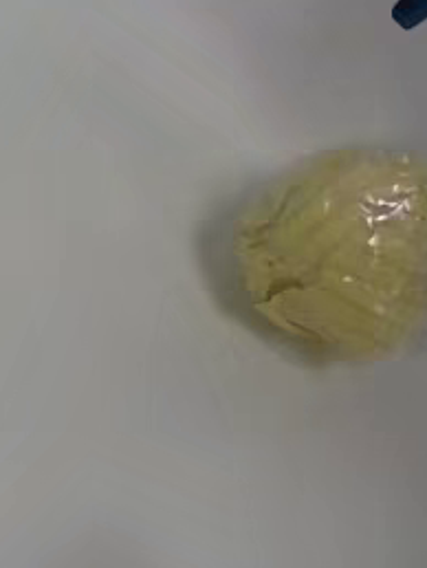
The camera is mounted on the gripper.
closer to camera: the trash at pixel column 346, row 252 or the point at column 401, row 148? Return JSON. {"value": "trash at pixel column 346, row 252"}
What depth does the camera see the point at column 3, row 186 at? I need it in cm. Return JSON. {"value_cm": 29.1}
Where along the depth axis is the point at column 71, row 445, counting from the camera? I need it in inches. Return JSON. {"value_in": 10.4}
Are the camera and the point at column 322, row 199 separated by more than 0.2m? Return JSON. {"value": true}
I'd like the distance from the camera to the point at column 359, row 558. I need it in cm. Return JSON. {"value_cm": 28.0}
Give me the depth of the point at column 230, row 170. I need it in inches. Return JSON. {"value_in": 12.8}
